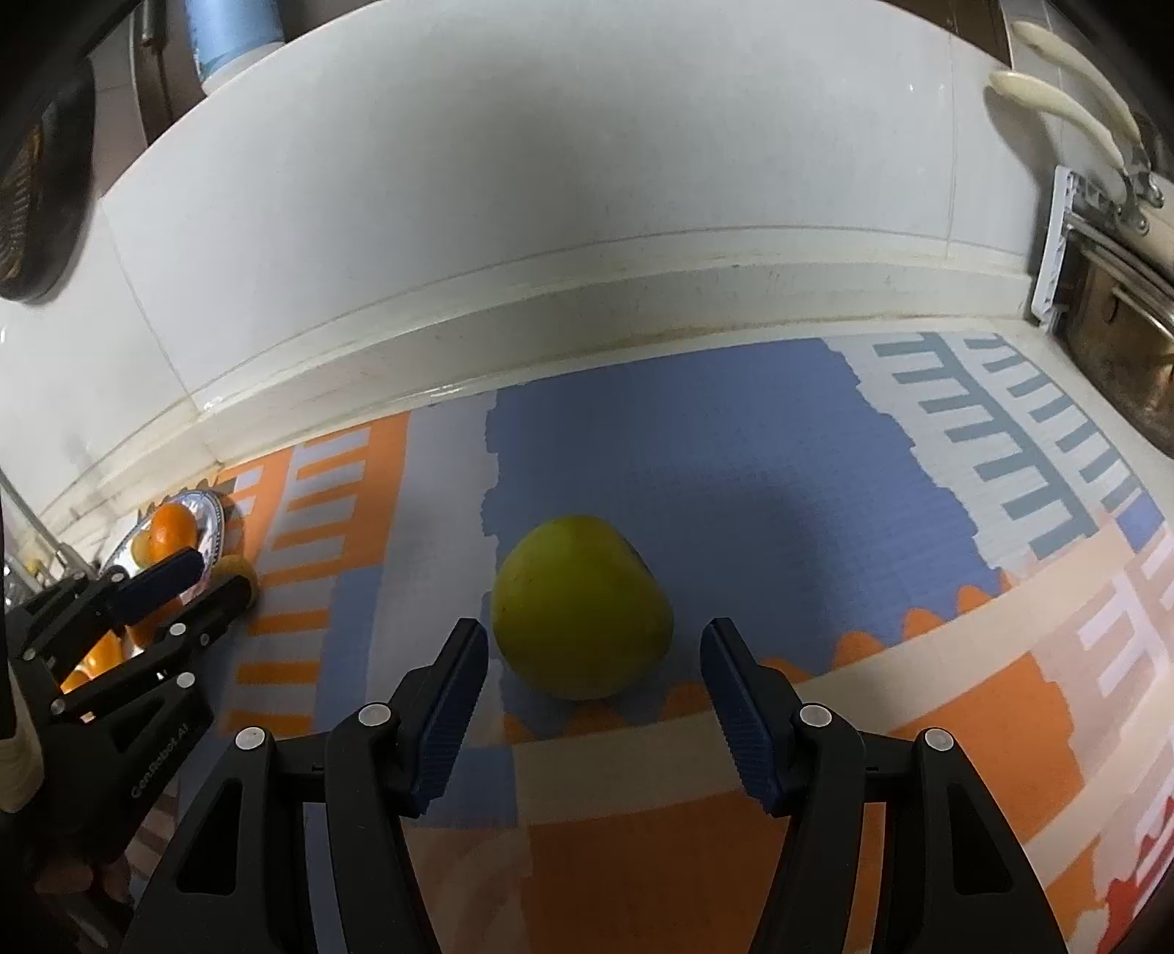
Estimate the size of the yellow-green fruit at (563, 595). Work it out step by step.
Actual size ~ 4.6 cm
Endpoints: (523, 538), (627, 685)
Apparent size = sqrt((627 - 523)**2 + (685 - 538)**2) = 180 px
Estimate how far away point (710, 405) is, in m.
0.206
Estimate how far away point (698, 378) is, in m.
0.221
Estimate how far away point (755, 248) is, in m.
0.227
